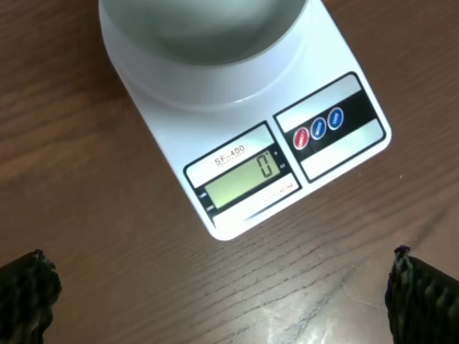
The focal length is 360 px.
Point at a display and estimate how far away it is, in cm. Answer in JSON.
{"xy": [256, 172], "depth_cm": 25.1}
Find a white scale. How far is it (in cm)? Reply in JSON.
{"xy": [261, 140], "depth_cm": 25.0}
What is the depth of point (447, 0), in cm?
28.1
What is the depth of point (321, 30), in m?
0.253
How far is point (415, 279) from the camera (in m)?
0.086
